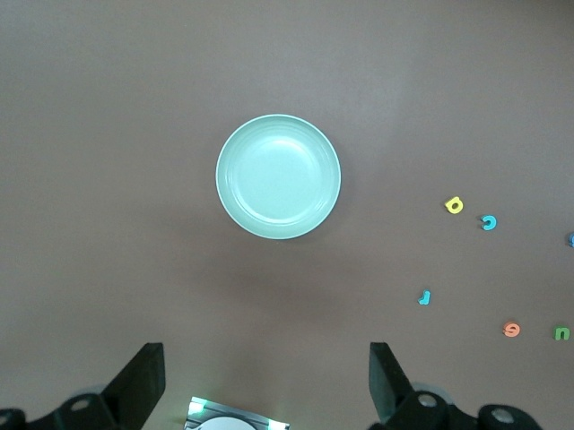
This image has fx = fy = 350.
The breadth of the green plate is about 197 millimetres.
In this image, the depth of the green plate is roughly 568 millimetres.
